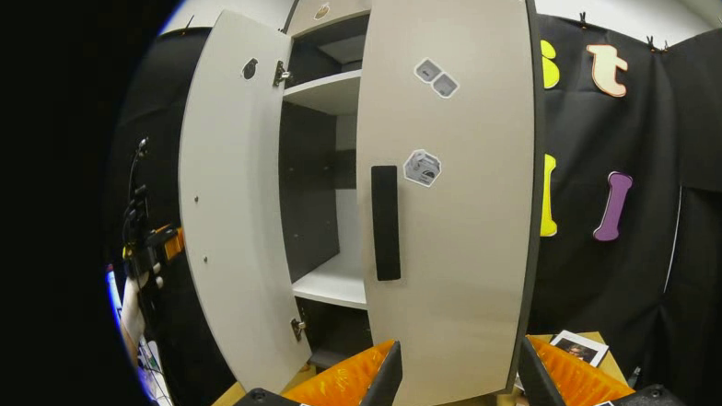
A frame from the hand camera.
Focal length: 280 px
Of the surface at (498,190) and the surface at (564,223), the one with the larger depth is the surface at (564,223).
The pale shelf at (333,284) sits 56.9 cm from the camera.
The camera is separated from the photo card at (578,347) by 42.2 cm.
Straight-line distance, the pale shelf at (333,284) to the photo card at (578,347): 61.6 cm.
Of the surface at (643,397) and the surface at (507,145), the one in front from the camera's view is the surface at (643,397).
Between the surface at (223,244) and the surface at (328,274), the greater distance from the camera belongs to the surface at (328,274).
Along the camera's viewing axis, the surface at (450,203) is 35.3 cm out.
